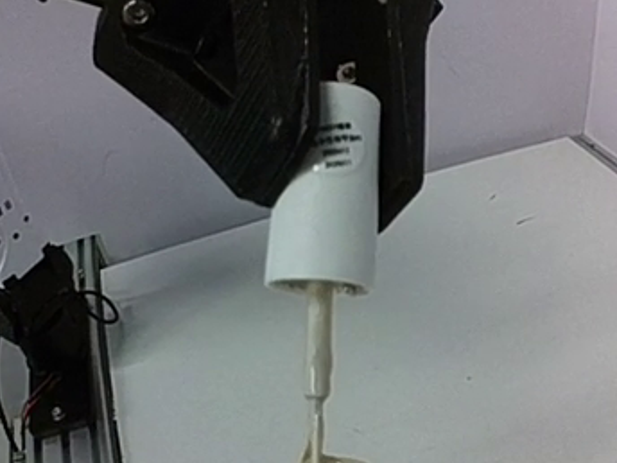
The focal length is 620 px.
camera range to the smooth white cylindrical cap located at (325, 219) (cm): 8.6
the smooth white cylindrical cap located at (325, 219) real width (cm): 1.3
